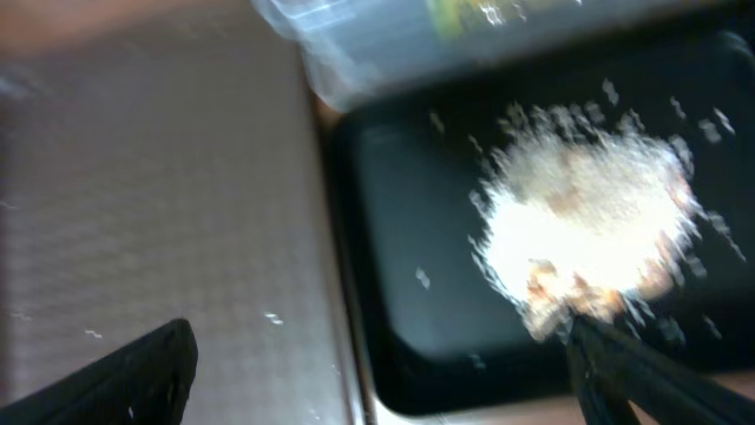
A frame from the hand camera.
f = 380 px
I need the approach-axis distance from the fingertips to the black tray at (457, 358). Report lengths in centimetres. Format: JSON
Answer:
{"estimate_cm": 11}
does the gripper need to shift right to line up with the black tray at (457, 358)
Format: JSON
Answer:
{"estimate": true}
